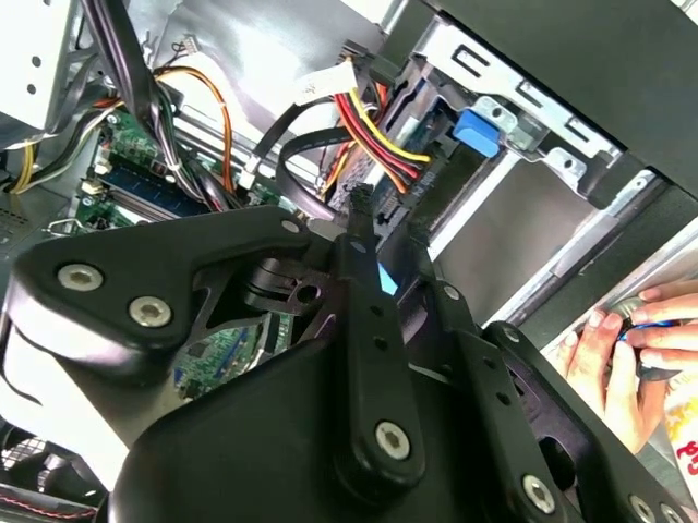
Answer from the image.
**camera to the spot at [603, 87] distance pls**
134 millimetres

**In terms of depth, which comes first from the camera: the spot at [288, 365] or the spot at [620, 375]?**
the spot at [288, 365]

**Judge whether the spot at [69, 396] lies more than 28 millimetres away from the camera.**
yes

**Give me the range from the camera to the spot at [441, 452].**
74 millimetres

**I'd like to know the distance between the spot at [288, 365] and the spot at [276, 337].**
266 millimetres

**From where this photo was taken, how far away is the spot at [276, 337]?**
336 millimetres

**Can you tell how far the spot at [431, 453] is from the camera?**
73 millimetres

